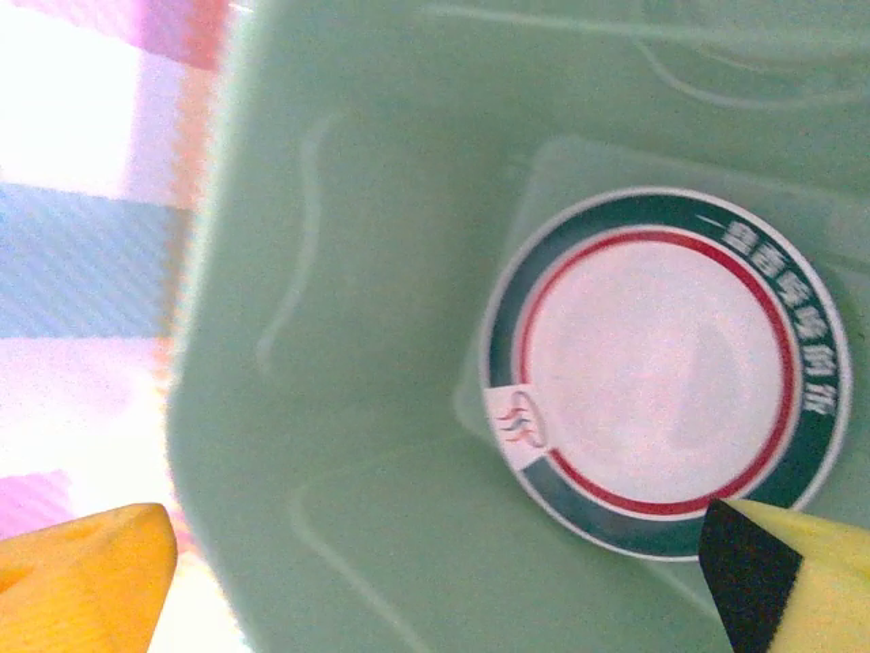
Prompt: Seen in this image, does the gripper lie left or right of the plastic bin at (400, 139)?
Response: right

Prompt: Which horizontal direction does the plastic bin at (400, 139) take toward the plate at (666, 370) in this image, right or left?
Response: right

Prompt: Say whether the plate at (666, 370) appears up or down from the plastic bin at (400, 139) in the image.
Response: down

